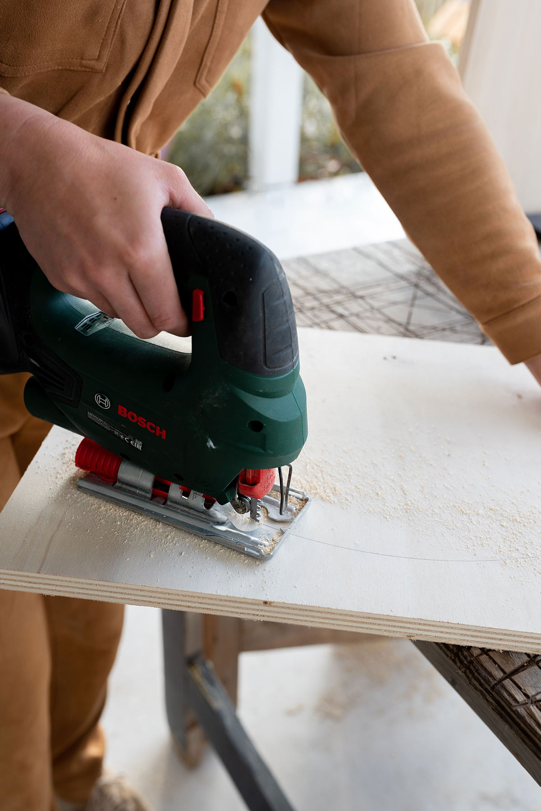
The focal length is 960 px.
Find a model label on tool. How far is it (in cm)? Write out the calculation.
Location: (116, 431)
Opposite edges: (87, 413), (142, 448)
Size in the image = √((142 − 87)² + (448 − 413)²) = 65 px
Actual size ≈ 4.4 cm
Depth = focal length × actual size / size in the image = 960 × 4.4 / 65 = 65.0 cm
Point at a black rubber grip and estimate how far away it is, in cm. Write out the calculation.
Location: (238, 291)
Opposite edges: (169, 208), (290, 371)
Size in the image = √((290 − 169)² + (371 − 208)²) = 203 px
Actual size ≈ 11.9 cm
Depth = focal length × actual size / size in the image = 960 × 11.9 / 203 = 56.3 cm
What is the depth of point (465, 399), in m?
0.79
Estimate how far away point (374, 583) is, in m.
0.62
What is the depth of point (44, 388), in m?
0.67
